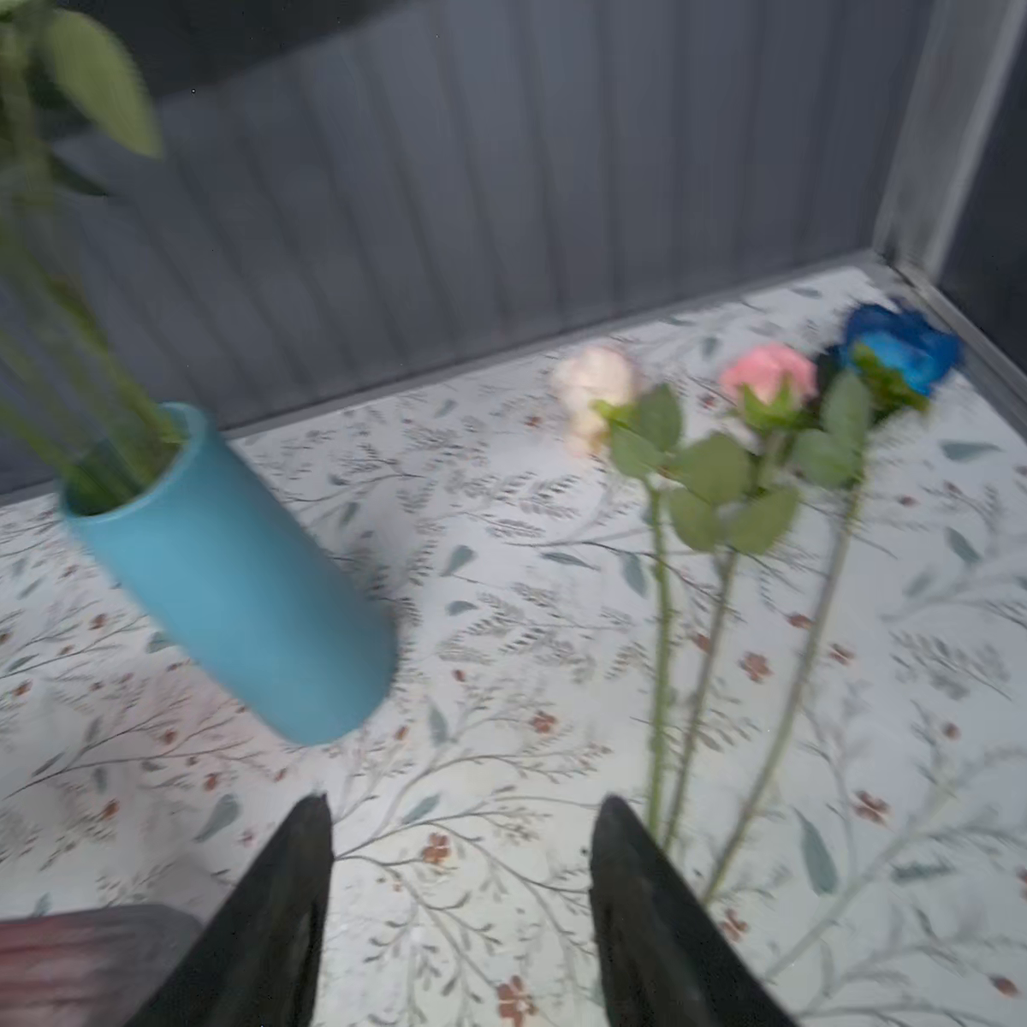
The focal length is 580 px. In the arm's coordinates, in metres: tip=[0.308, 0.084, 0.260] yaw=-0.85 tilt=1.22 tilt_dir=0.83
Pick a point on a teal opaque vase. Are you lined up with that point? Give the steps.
Teal opaque vase: at (203, 547)
Going straight down, the gripper lands at: (610, 989)
Offset right in the picture ≈ -0.139 m
Offset up in the picture ≈ 0.130 m
Picture right, in the arm's axes = (cos(yaw), sin(yaw)) = (cos(-0.85), sin(-0.85)) = (0.660, -0.751)
Picture up, in the arm's axes = (-sin(yaw), cos(yaw)) = (0.751, 0.660)
Move = offset right × picture right + offset up × picture up = -0.139 × (0.660, -0.751) + 0.130 × (0.751, 0.660) = (0.006, 0.190) m
Target = tip + move = (0.308, 0.084) + (0.006, 0.190) = (0.314, 0.274) m
Length of the move = √(0.006² + 0.190²) = 0.190 m
Lined up (within 0.02 m)? 0.190 ≥ 0.02, so no
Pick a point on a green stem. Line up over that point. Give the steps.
Green stem: at (659, 540)
Going straight down, the gripper lands at: (610, 989)
Offset right in the picture ≈ 0.070 m
Offset up in the picture ≈ 0.226 m
Picture right, in the arm's axes = (cos(yaw), sin(yaw)) = (cos(-0.85), sin(-0.85)) = (0.660, -0.751)
Picture up, in the arm's axes = (-sin(yaw), cos(yaw)) = (0.751, 0.660)
Move = offset right × picture right + offset up × picture up = 0.070 × (0.660, -0.751) + 0.226 × (0.751, 0.660) = (0.216, 0.097) m
Target = tip + move = (0.308, 0.084) + (0.216, 0.097) = (0.524, 0.181) m
Length of the move = √(0.216² + 0.097²) = 0.237 m
Already lined up (within 0.02 m)? 0.237 ≥ 0.02, so no
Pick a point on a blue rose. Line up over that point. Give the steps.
Blue rose: at (911, 347)
Going straight down, the gripper lands at: (610, 989)
Offset right in the picture ≈ 0.242 m
Offset up in the picture ≈ 0.292 m
Picture right, in the arm's axes = (cos(yaw), sin(yaw)) = (cos(-0.85), sin(-0.85)) = (0.660, -0.751)
Picture up, in the arm's axes = (-sin(yaw), cos(yaw)) = (0.751, 0.660)
Move = offset right × picture right + offset up × picture up = 0.242 × (0.660, -0.751) + 0.292 × (0.751, 0.660) = (0.379, 0.011) m
Target = tip + move = (0.308, 0.084) + (0.379, 0.011) = (0.687, 0.095) m
Length of the move = √(0.379² + 0.011²) = 0.379 m
Already lined up (within 0.02 m)? 0.379 ≥ 0.02, so no
